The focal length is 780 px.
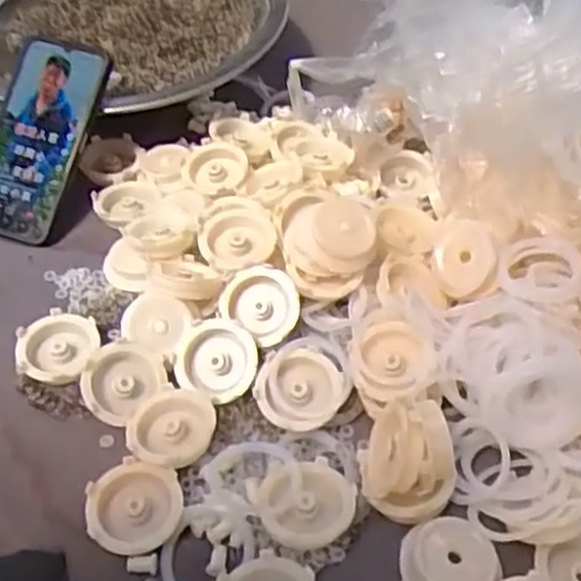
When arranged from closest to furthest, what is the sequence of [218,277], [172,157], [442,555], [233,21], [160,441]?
1. [442,555]
2. [160,441]
3. [218,277]
4. [172,157]
5. [233,21]

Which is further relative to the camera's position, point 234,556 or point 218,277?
point 218,277

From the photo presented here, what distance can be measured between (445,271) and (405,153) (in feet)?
0.506

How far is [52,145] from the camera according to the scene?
1.989 ft

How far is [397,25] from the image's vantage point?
25.09 inches

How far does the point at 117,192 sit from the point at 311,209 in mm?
189

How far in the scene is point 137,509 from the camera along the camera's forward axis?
1.462 feet

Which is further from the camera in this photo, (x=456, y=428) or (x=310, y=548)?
(x=456, y=428)

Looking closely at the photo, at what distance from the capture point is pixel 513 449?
46.9 cm

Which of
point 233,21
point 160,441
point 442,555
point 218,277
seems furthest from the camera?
point 233,21

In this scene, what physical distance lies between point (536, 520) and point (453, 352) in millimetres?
106

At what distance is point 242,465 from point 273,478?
0.083 feet

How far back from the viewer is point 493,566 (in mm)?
415

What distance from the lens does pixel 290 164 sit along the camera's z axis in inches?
24.59

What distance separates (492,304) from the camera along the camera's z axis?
1.569 feet

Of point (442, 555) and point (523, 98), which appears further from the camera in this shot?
point (523, 98)

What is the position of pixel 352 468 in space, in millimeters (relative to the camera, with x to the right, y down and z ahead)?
(37, 107, 473)

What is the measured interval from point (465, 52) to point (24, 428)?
0.427 m

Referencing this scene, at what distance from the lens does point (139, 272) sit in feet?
1.818

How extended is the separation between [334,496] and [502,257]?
7.43 inches

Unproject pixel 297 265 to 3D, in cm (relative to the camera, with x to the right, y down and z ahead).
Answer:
(0.5, -1.7, 53.0)

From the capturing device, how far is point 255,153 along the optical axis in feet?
2.162

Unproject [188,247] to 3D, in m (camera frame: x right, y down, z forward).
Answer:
(-0.073, -0.031, 0.554)
